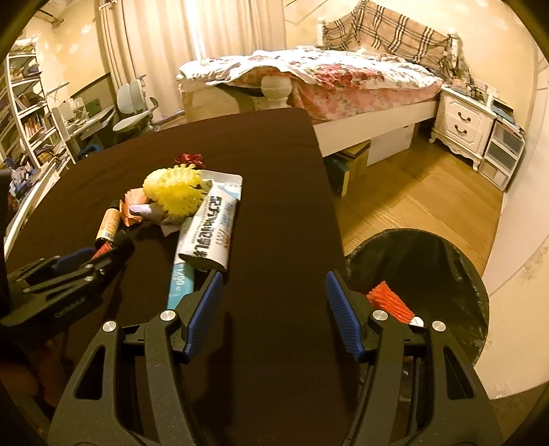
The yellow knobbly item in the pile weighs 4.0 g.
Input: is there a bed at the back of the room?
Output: Yes, there is.
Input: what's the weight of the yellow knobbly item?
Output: It weighs 4.0 g.
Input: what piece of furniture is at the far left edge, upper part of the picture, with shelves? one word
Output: Bookcase
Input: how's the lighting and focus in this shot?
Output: The room is well lit by daylight and mostly in focus.
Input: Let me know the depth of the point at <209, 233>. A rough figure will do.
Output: 14 centimetres
